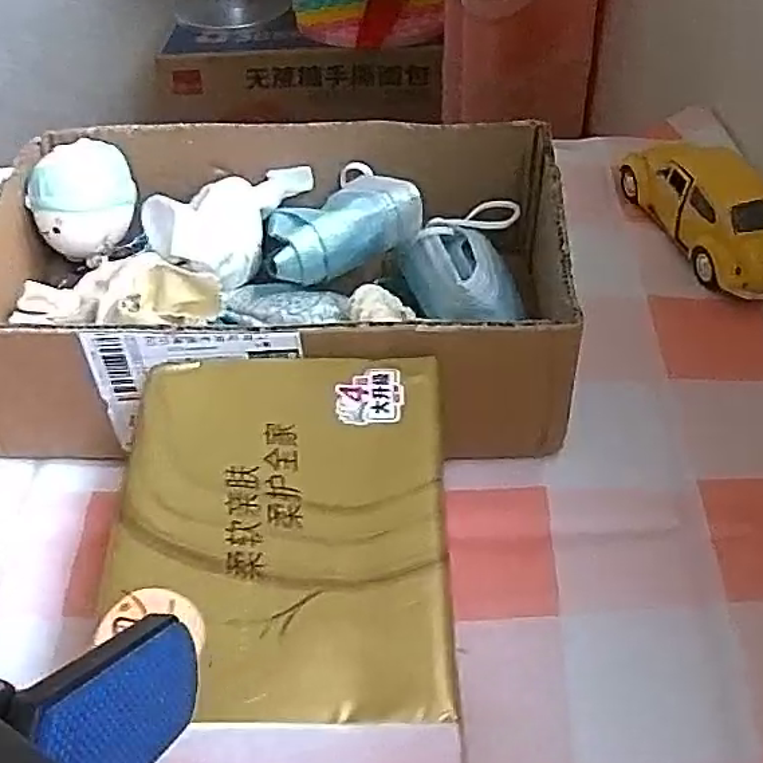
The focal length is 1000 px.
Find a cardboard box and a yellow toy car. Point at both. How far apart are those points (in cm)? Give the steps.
Cardboard box: at (30, 396), depth ≈ 32.5 cm
Yellow toy car: at (707, 196), depth ≈ 44.7 cm
Gap across the image ≈ 27.5 cm
Depth gap = 44.7 - 32.5 = 12.2 cm
Straight-line distance = √(gap across the image² + depth gap²) = √(27.5² + 12.2²) = 30.1 cm
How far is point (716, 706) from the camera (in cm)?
29.7
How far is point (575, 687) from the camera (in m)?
0.30
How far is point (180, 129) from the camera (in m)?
0.40
